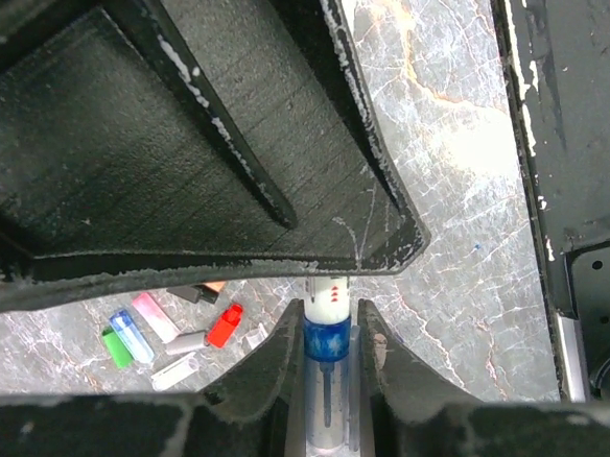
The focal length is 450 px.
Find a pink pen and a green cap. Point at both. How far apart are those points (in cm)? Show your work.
Pink pen: at (146, 307), depth ≈ 32.2 cm
Green cap: at (122, 357), depth ≈ 33.9 cm
Offset across the image ≈ 4.8 cm
Depth offset = 33.9 − 32.2 = 1.7 cm
Distance = √(offset across the image² + depth offset²) = √(4.8² + 1.7²) = 5.1 cm
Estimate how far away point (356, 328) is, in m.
0.121
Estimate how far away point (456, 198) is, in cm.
27.7
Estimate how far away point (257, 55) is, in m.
0.068
